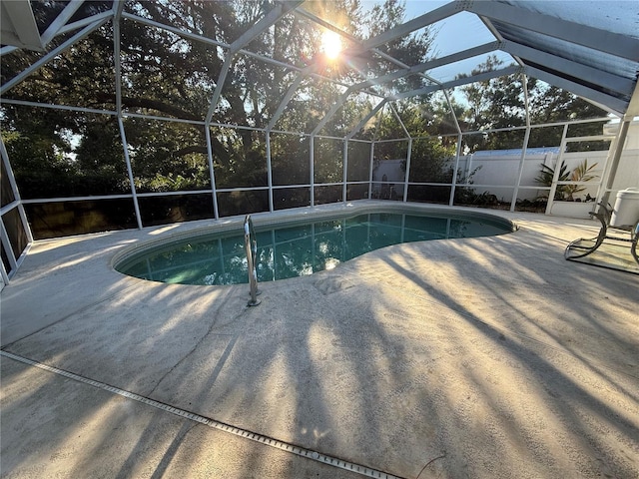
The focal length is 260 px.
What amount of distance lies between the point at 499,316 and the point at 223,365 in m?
2.41

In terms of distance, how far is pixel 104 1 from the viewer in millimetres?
3943

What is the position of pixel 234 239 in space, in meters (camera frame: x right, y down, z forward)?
(-2.18, -0.01, 6.57)

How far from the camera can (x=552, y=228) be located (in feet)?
19.4

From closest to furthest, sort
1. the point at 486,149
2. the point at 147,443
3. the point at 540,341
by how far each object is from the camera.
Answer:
the point at 147,443 → the point at 540,341 → the point at 486,149

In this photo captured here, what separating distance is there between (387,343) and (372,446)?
83cm

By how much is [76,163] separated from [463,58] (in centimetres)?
916

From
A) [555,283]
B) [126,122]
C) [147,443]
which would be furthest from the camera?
[126,122]

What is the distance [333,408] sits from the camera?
144cm

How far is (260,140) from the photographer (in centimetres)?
889

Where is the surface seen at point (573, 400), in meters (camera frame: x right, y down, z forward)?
(1.46, 0.93, 1.48)

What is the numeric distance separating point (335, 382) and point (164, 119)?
264 inches

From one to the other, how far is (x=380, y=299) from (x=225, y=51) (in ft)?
23.0

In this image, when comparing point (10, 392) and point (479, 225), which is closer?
point (10, 392)

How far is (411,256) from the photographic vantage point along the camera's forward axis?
4.04 m

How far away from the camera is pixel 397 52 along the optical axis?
20.2 ft

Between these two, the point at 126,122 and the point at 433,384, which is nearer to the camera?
the point at 433,384

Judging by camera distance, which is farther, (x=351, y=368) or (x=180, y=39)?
(x=180, y=39)

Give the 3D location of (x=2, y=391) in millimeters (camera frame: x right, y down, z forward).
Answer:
(-1970, 946, 1596)

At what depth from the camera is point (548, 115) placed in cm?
1262

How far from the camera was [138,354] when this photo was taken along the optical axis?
189 centimetres

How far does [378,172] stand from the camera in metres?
12.2

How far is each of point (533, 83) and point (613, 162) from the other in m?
8.55
